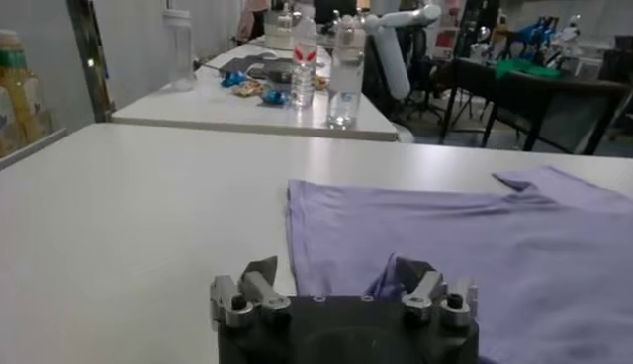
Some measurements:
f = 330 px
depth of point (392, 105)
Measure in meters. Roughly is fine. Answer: Roughly 2.40 m
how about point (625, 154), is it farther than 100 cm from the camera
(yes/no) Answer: Yes
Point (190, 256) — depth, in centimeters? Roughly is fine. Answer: Roughly 30 cm
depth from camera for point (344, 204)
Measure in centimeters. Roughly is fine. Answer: Roughly 41 cm
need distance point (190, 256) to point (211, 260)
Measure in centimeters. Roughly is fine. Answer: Roughly 2 cm
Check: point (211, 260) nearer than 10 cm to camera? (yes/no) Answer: No
